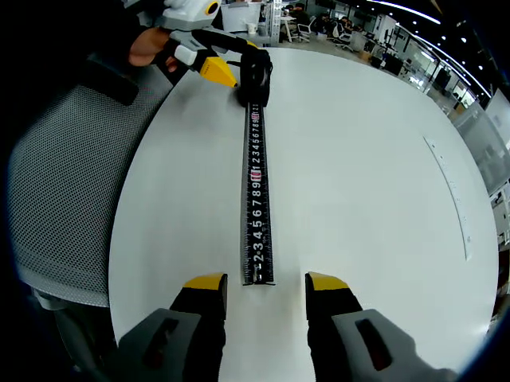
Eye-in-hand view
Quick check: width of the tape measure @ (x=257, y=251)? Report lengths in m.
0.024 m

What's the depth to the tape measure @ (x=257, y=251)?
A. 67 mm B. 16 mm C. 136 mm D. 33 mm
C.

